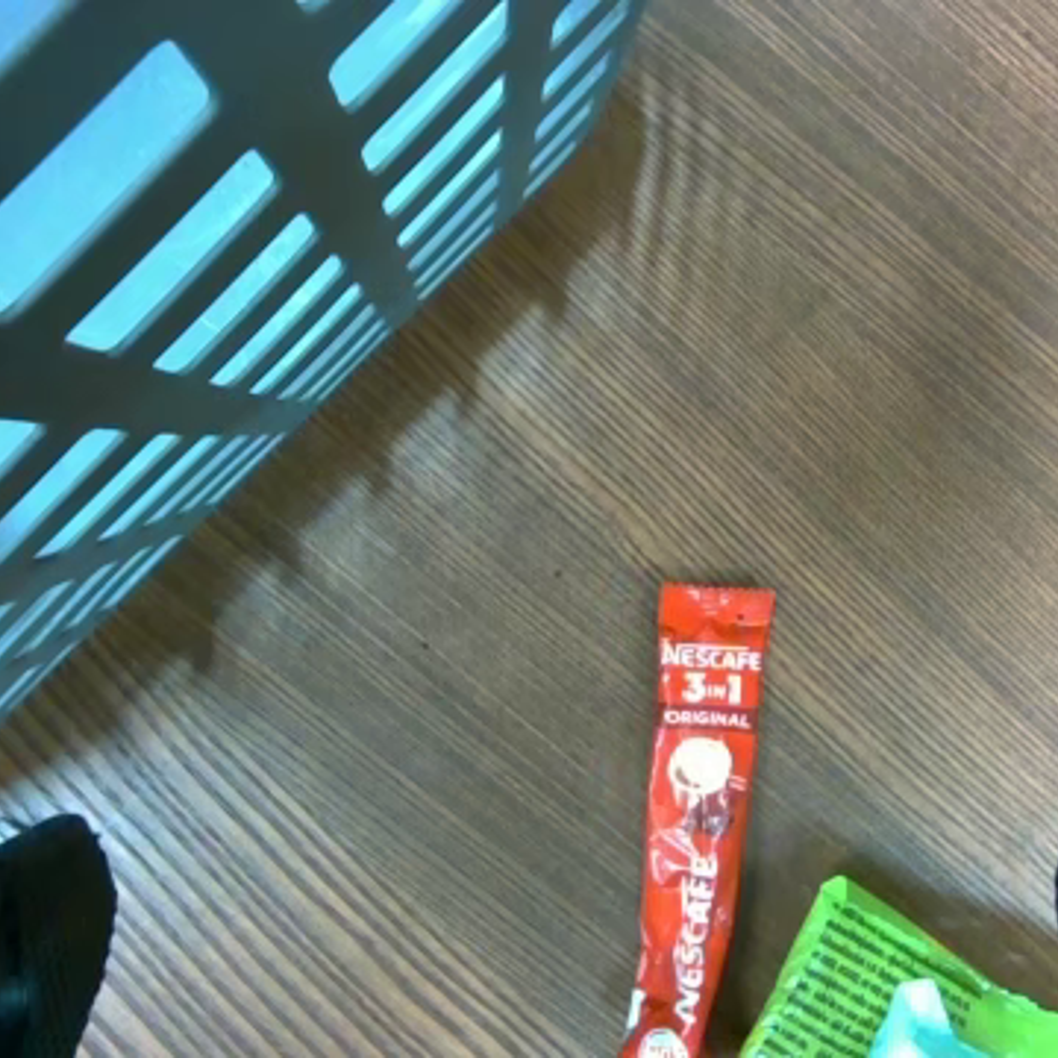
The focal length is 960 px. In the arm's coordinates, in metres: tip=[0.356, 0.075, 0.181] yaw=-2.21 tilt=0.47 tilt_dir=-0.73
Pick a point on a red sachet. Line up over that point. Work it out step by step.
Red sachet: pixel (715, 618)
Where the gripper would land: (556, 647)
Offset right in the picture: about 0.047 m
Offset up in the picture: about 0.010 m
Picture right, in the arm's axes = (cos(yaw), sin(yaw)) = (cos(-2.21), sin(-2.21)) = (-0.597, -0.803)
Picture up, in the arm's axes = (-sin(yaw), cos(yaw)) = (0.803, -0.597)
Move = offset right * picture right + offset up * picture up = 0.047 * (-0.597, -0.803) + 0.010 * (0.803, -0.597) = (-0.020, -0.044) m
Goal = tip + move = (0.356, 0.075) + (-0.020, -0.044) = (0.336, 0.031) m
Distance to move = sqrt((-0.020)^2 + (-0.044)^2) = 0.048 m
Lined up before moving (within 0.02 m)? 0.048 >= 0.02, so no
